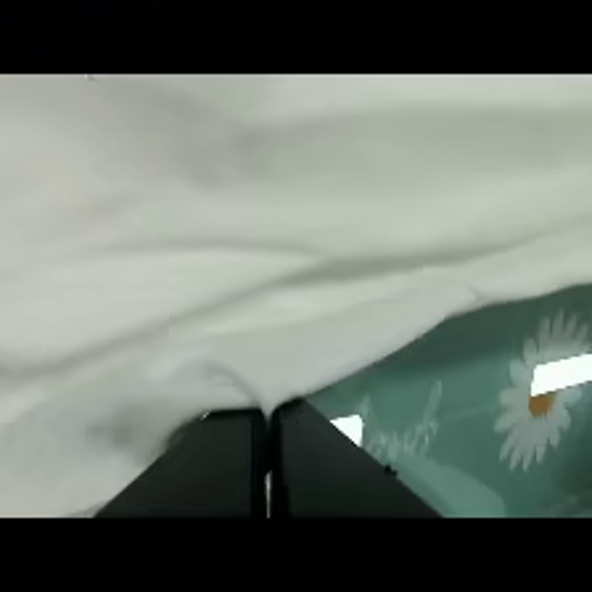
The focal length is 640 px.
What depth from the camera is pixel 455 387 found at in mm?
404

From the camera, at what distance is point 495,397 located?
436mm

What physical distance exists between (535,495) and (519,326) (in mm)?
164

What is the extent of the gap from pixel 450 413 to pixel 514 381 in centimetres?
6.7

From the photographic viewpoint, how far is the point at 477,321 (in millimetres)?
399

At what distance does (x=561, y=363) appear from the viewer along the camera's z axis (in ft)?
1.566

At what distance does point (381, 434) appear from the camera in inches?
14.68

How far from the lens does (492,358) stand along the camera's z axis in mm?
421

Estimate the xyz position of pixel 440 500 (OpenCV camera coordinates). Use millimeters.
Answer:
(111, 131, 428)

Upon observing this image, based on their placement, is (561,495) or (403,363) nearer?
(403,363)

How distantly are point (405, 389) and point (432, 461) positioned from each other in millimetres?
66

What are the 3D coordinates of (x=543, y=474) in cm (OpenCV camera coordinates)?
(21.3, 13.4, 50.6)

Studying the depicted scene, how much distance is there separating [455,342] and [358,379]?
0.081m

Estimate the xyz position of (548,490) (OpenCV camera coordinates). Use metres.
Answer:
(0.222, 0.151, 0.518)

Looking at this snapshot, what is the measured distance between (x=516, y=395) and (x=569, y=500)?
16.4 centimetres

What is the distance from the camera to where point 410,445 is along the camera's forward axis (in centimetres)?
39.2

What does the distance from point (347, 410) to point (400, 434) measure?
0.173 ft

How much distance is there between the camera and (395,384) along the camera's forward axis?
36.7 centimetres

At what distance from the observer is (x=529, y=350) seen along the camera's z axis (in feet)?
1.462
